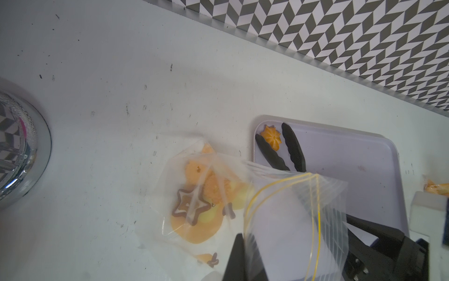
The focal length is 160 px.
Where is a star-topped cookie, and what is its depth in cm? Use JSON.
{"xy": [187, 197], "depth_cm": 24.3}
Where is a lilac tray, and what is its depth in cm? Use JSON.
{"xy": [353, 156], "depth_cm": 37.2}
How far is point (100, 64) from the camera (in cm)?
24.5
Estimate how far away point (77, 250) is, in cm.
19.8
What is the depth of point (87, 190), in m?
0.211
